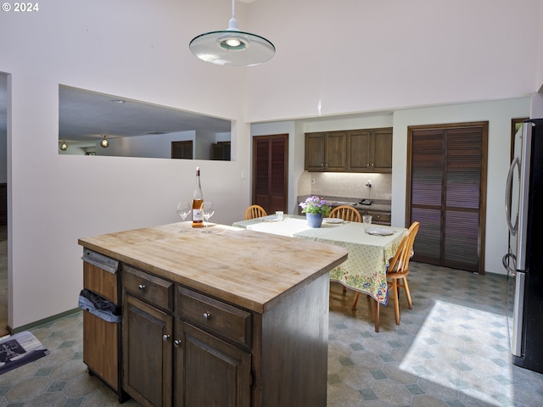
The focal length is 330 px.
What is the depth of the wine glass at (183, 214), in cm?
240.4
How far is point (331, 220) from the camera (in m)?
3.635
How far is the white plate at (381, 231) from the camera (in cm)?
310.1
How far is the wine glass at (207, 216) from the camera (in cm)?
238.3
